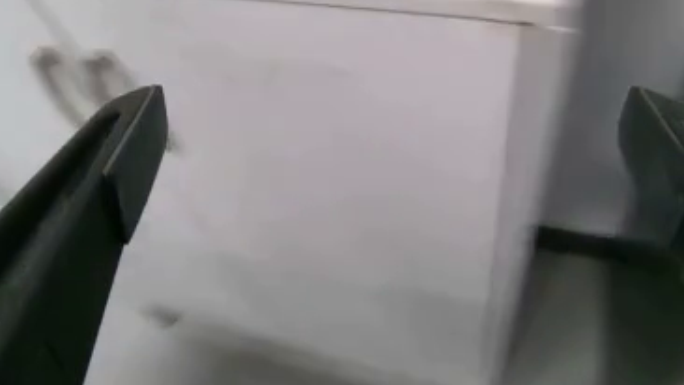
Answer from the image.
Looking at this photo, is the point at (96, 92) farther from the camera than the point at (165, 19)?
=> Yes
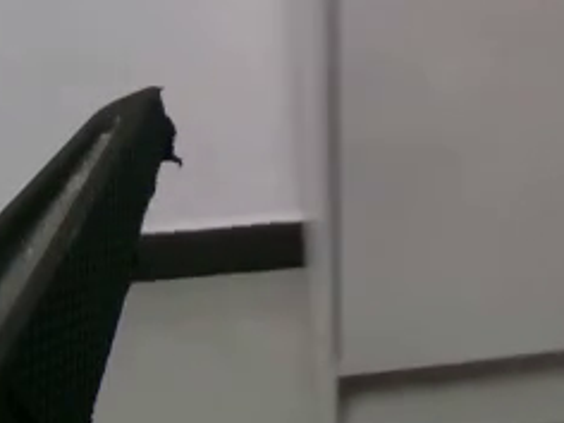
Looking at this photo, is the point at (335, 173) farther from the camera than the point at (154, 280)?
=> No
